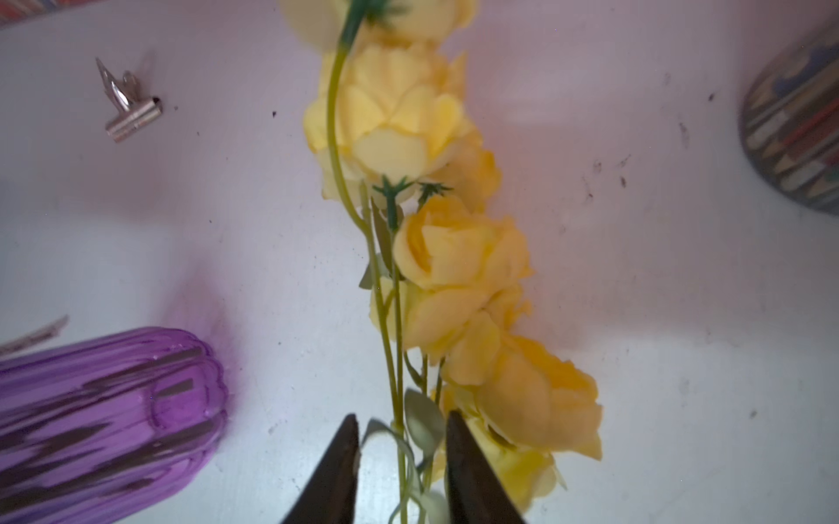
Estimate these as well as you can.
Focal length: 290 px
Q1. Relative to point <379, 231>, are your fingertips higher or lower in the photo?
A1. In the photo, the fingertips appear lower than point <379, 231>.

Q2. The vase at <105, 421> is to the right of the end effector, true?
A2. No

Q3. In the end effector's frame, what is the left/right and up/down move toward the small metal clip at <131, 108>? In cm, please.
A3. Go 26 centimeters left and 9 centimeters up.

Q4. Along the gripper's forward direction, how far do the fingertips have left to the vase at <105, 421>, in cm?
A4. It's 4 centimeters.

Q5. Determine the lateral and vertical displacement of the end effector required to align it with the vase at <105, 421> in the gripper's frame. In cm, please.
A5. Move the gripper 16 centimeters left and 5 centimeters down.

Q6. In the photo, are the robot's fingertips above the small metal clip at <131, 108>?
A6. No.

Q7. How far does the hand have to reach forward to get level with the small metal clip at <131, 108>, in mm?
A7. 238 millimeters more.

